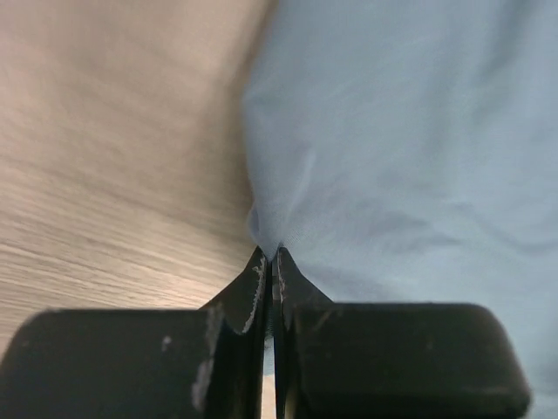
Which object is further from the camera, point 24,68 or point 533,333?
point 533,333

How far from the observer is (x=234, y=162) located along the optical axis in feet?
0.554

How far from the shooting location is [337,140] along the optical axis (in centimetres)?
18.1

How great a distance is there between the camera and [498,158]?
22.0 cm

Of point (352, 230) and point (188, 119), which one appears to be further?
point (352, 230)

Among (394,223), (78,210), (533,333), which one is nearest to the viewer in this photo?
(78,210)

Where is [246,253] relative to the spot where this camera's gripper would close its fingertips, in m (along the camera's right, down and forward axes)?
(-0.015, 0.005, 0.040)

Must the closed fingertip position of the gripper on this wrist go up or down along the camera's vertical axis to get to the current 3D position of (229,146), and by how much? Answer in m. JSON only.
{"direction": "up", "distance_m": 0.050}

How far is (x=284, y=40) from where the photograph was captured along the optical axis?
0.155m

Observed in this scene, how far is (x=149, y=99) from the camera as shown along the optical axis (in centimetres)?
14.7

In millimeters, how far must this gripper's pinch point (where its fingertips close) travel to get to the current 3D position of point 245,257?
44

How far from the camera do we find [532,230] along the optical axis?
0.842 ft

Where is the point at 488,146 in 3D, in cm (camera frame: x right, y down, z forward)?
(13.1, -4.1, 21.4)

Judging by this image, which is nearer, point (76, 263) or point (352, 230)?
point (76, 263)

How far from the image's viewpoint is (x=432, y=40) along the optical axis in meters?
0.176

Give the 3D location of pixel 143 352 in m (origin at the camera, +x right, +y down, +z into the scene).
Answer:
(-0.013, 0.013, 0.032)

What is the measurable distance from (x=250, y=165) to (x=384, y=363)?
147mm

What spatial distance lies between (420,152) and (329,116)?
0.211 feet

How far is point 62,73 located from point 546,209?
0.314 meters

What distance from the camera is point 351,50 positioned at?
0.165 metres

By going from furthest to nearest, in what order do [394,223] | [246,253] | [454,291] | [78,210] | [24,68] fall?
[454,291]
[394,223]
[246,253]
[78,210]
[24,68]

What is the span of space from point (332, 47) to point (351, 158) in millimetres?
57

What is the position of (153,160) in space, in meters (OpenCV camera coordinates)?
(-0.058, -0.024, 0.157)

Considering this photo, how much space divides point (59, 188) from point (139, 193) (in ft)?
0.107

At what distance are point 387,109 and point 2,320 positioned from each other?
0.220 metres

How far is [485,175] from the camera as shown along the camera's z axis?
0.729 ft

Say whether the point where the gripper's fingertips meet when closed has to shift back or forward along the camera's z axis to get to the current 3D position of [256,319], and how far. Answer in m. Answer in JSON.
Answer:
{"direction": "back", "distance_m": 0.068}
